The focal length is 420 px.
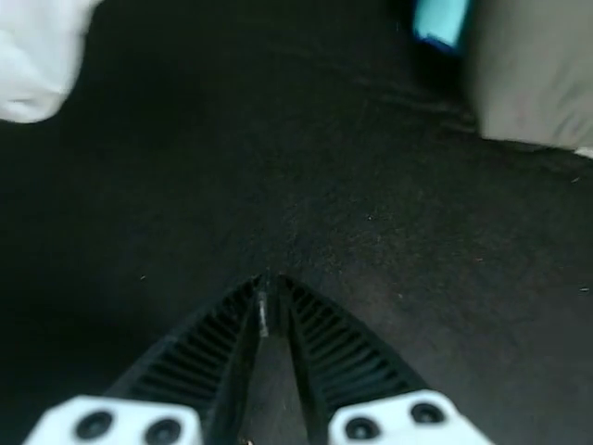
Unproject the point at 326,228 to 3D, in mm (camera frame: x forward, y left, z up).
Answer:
(229, -11, -3)

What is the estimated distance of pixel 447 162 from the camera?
0.235 metres

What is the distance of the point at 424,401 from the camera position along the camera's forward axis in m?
0.079

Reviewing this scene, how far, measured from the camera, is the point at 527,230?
246mm

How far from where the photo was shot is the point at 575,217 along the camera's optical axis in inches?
9.86

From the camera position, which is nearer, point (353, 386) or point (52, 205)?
point (353, 386)

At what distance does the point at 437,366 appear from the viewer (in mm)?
245

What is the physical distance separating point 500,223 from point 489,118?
3.06 inches

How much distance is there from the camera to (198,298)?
0.731ft

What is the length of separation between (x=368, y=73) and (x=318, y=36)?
33 mm

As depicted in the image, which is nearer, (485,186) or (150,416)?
(150,416)

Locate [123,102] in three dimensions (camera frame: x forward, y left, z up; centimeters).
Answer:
(20.9, 9.1, 6.0)

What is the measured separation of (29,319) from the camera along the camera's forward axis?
0.212 meters

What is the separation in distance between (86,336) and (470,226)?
0.217 meters

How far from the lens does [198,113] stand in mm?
214

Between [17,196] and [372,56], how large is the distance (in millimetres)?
194

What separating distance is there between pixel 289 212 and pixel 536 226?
0.481 feet

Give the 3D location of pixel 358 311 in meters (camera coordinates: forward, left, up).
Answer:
(0.235, -0.029, -0.050)

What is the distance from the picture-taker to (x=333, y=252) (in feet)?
0.755

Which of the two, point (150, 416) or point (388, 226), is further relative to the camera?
point (388, 226)

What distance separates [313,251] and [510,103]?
11.9 centimetres
